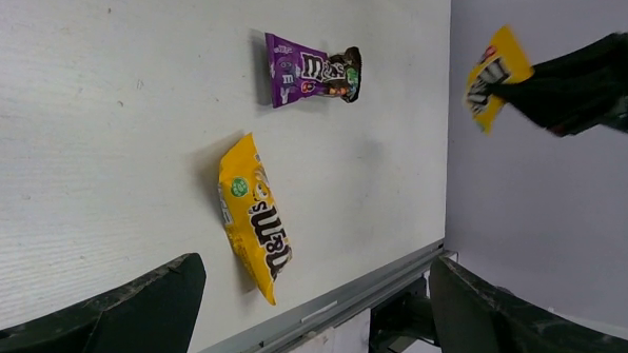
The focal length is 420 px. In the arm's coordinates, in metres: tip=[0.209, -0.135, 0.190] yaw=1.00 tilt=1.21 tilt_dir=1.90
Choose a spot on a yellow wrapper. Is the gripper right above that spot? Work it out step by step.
Yellow wrapper: at (254, 227)
Going straight down, the gripper lands at: (69, 237)
Gap right in the picture ≈ 0.136 m
Gap up in the picture ≈ -0.002 m
Picture right, in the arm's axes = (cos(yaw), sin(yaw)) = (cos(1.00), sin(1.00)) = (0.540, 0.841)
Picture up, in the arm's axes = (-sin(yaw), cos(yaw)) = (-0.841, 0.540)
Move = gap right × picture right + gap up × picture up = 0.136 × (0.540, 0.841) + (-0.002) × (-0.841, 0.540) = (0.075, 0.113) m
New position = tip + move = (0.209, -0.135) + (0.075, 0.113) = (0.284, -0.022) m
Distance to move = √(0.075² + 0.113²) = 0.136 m
Lined up (within 0.02 m)? 0.136 ≥ 0.02, so no
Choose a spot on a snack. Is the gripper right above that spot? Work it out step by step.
Snack: at (302, 72)
Going straight down, the gripper lands at: (69, 237)
Gap right in the picture ≈ 0.187 m
Gap up in the picture ≈ 0.135 m
Picture right, in the arm's axes = (cos(yaw), sin(yaw)) = (cos(1.00), sin(1.00)) = (0.540, 0.841)
Picture up, in the arm's axes = (-sin(yaw), cos(yaw)) = (-0.841, 0.540)
Move = gap right × picture right + gap up × picture up = 0.187 × (0.540, 0.841) + 0.135 × (-0.841, 0.540) = (-0.013, 0.230) m
New position = tip + move = (0.209, -0.135) + (-0.013, 0.230) = (0.196, 0.095) m
Distance to move = √((-0.013)² + 0.230²) = 0.230 m
Lined up (within 0.02 m)? 0.230 ≥ 0.02, so no
